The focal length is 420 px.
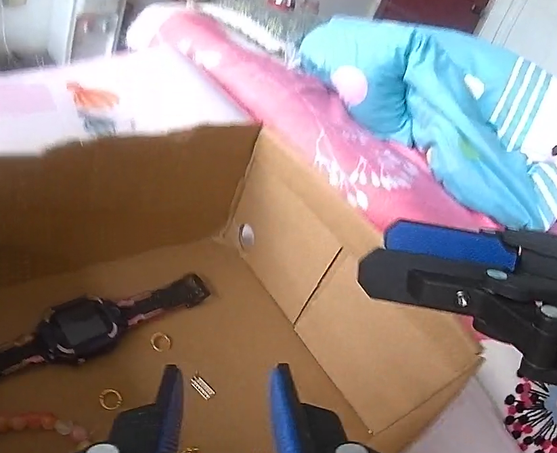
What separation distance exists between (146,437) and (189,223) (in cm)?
25.6

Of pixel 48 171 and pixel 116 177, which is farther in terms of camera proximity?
pixel 116 177

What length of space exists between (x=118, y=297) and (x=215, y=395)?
0.323 ft

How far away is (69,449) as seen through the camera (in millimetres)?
183

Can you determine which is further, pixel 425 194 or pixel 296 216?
pixel 425 194

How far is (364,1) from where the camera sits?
9.062ft

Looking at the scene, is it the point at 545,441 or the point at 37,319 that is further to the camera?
the point at 545,441

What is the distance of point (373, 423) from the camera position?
268 millimetres

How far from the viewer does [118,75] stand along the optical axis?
54.4cm

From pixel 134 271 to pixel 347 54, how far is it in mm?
465

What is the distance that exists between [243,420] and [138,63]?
0.537 m

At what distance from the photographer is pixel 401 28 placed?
55.7 cm

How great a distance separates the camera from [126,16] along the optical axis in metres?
1.806

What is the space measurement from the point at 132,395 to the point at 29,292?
105mm

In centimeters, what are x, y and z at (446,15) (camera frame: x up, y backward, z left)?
(150.2, -249.9, -120.8)

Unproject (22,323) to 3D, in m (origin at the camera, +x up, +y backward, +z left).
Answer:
(-0.060, -0.230, 0.167)

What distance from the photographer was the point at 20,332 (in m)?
0.224

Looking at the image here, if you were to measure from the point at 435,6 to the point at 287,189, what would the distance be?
2.953m

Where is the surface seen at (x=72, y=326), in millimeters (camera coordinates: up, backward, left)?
(-60, -229, 127)

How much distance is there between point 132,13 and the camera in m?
1.835

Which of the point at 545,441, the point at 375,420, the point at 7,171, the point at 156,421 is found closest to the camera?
the point at 156,421

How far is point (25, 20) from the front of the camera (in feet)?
4.867

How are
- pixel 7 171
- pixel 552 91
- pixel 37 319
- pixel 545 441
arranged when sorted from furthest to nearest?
pixel 552 91 > pixel 545 441 > pixel 37 319 > pixel 7 171
